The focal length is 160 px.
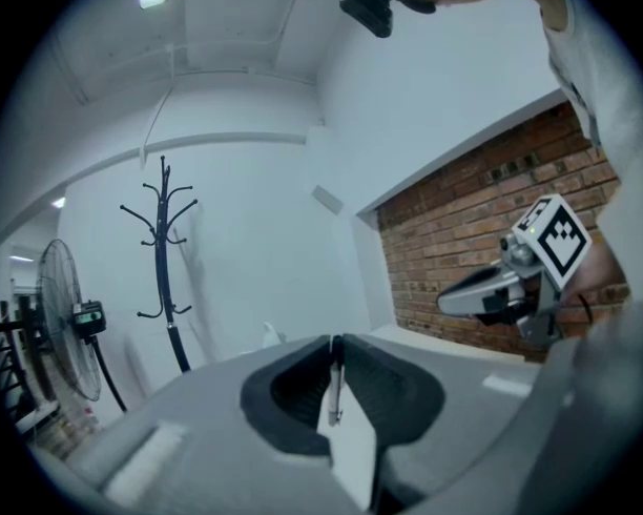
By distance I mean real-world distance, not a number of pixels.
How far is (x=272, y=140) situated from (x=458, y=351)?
1500 millimetres

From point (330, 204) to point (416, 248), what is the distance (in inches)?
23.01

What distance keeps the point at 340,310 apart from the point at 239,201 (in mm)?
900

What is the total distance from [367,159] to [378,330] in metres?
0.87

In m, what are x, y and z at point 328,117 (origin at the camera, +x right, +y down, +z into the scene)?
(0.042, -1.090, 0.997)

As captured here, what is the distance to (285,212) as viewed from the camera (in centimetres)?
93.1

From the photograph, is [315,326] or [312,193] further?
[312,193]

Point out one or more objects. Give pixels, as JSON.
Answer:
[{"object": "thin dark pen", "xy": [333, 396]}]

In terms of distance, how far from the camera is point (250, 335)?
0.78 meters

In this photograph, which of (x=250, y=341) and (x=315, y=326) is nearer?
(x=250, y=341)

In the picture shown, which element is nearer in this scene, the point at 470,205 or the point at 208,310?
the point at 470,205

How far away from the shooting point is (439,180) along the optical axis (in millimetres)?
547

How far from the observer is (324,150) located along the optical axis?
936mm

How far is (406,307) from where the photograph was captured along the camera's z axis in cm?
82.8

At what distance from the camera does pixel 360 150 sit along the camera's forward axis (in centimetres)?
77.3

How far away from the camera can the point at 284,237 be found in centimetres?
91.0

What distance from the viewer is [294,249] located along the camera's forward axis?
921 millimetres

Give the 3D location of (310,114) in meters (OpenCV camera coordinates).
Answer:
(-0.102, -1.172, 1.039)
